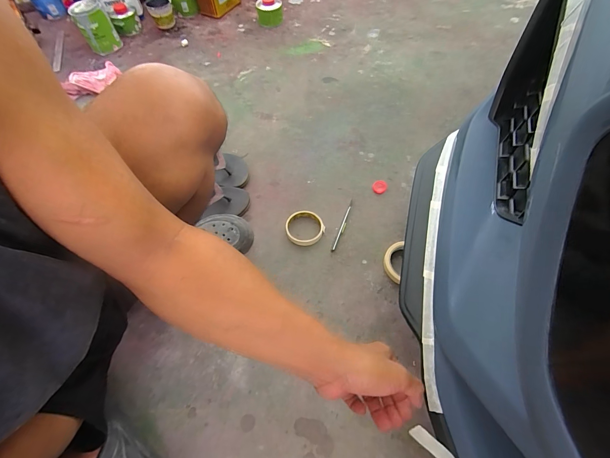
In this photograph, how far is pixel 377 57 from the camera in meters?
1.01

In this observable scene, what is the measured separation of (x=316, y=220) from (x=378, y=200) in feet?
0.55

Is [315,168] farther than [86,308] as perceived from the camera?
Yes

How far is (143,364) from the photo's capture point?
568 millimetres

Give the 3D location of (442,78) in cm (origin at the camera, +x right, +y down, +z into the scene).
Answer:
(42.6, -46.7, 93.1)

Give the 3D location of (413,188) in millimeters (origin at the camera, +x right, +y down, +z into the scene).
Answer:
(193, -71, 533)

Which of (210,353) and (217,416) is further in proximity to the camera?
(210,353)

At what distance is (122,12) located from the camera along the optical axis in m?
1.13

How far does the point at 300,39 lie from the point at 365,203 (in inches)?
28.44

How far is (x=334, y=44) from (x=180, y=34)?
58.2 centimetres

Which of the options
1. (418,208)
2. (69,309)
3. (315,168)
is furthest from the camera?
(315,168)

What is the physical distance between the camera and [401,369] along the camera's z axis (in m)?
0.32

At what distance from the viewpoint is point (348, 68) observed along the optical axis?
0.98 metres

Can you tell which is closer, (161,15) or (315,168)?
(315,168)

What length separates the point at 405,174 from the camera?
2.499 feet

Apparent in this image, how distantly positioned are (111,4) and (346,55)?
0.89m

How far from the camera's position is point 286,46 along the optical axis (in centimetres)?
106.2

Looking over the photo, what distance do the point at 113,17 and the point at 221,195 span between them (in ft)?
3.14

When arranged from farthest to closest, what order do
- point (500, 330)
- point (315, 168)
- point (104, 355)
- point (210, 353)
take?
point (315, 168) → point (210, 353) → point (104, 355) → point (500, 330)

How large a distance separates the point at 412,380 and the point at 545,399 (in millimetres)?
150

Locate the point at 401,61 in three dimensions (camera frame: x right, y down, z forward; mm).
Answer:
(316, -552, 987)

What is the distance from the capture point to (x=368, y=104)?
908 millimetres

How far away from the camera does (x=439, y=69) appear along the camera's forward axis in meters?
0.95
